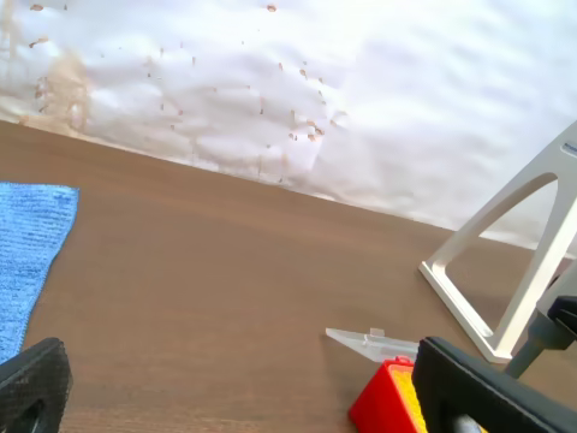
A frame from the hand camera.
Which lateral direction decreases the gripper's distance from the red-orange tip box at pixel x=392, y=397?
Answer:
Right.
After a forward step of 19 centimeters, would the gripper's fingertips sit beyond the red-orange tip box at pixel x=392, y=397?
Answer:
Yep.
